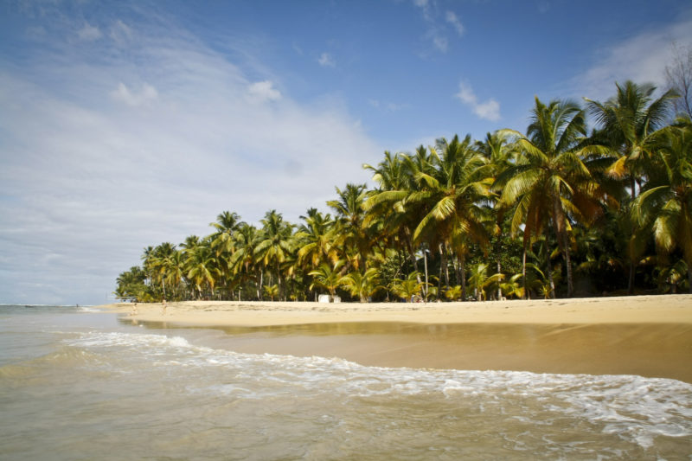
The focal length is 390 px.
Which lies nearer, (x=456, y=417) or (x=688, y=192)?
(x=456, y=417)

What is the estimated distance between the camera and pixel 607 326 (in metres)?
8.20

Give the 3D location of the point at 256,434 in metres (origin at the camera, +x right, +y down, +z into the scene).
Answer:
(-0.70, 1.60, 3.03)

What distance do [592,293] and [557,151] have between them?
1028 centimetres

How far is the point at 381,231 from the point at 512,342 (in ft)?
64.0

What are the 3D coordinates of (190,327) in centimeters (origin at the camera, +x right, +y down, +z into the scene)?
(-631, 394, 1573)

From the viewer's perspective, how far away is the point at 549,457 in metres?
2.40

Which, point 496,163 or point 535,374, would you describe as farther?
point 496,163

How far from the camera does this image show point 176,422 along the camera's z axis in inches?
133

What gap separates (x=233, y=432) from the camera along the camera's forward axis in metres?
3.12

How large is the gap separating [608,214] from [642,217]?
830cm

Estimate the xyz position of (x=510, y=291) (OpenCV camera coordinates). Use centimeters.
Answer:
(861, 321, 2023)

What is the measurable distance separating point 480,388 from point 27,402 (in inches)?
196

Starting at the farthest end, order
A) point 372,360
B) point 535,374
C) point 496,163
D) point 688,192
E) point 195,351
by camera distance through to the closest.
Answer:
point 496,163, point 688,192, point 195,351, point 372,360, point 535,374

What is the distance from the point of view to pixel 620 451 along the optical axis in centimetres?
246

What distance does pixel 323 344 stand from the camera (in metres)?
8.23

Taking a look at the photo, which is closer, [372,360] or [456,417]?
[456,417]

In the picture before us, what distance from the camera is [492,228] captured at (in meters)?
22.1

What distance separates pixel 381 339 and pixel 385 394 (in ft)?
14.4

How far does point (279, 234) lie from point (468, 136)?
808 inches

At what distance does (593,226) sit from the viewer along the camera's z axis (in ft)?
64.6

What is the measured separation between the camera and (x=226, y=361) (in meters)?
6.58

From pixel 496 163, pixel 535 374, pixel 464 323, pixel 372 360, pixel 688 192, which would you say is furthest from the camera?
pixel 496 163
